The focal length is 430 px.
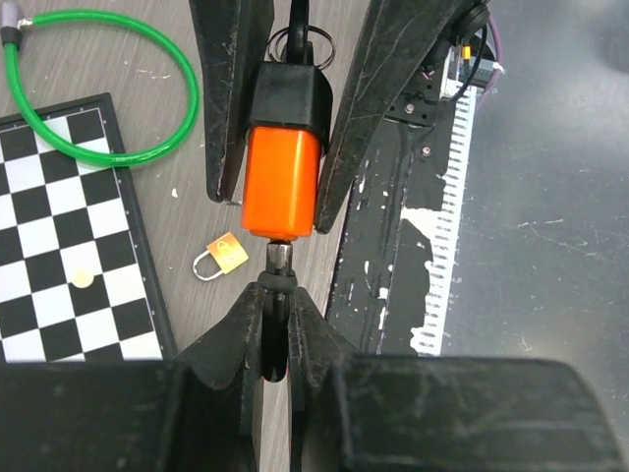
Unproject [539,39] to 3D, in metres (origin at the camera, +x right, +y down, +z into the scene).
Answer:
(0.290, -0.255, 0.573)

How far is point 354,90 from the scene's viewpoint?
0.10 m

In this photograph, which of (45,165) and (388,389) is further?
(45,165)

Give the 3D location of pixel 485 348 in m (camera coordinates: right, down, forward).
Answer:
(0.185, 0.123, 0.479)

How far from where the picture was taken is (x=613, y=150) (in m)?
0.55

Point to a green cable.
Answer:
[195, 91]

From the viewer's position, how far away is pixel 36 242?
409mm

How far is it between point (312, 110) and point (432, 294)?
412 mm

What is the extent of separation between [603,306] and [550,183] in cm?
15.3

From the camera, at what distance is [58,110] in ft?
1.44

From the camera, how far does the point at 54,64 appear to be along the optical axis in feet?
1.54

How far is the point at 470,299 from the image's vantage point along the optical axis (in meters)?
0.49

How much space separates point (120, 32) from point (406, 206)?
0.40 metres

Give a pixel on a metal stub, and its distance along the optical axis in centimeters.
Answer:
(280,255), 12.3 centimeters

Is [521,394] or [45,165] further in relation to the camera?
[45,165]

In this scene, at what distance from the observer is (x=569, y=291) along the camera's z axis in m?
0.51

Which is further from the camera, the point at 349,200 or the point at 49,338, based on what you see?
the point at 349,200

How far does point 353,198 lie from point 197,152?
0.18 metres

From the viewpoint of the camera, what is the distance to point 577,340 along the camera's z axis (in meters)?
0.50
